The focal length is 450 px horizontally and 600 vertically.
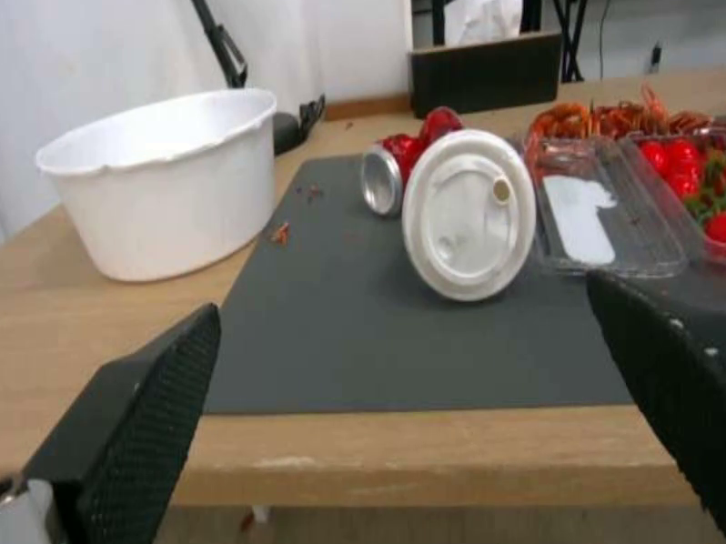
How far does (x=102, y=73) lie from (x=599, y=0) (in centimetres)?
259.8

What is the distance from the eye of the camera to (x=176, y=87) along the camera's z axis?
84.8 centimetres

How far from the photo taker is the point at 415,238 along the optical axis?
1.022 ft

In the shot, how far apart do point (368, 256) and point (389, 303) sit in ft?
0.217

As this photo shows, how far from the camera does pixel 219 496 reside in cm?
24.7

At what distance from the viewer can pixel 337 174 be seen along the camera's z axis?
1.853 ft

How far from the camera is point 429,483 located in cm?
22.7

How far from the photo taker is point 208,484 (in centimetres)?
24.6

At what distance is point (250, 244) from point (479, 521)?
871 millimetres

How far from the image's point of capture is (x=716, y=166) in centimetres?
36.6

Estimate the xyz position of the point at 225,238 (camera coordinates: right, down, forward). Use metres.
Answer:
(-0.131, -0.023, 0.419)

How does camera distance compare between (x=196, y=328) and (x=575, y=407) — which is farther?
(x=575, y=407)

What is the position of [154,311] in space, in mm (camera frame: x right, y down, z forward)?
(-177, 25, 374)

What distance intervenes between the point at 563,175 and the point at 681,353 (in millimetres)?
376

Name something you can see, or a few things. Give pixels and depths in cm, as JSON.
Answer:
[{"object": "cup", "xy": [468, 214], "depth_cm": 29.8}]

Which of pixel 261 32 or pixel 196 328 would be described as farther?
pixel 261 32

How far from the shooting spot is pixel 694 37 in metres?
2.523

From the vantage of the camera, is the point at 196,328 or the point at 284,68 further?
the point at 284,68
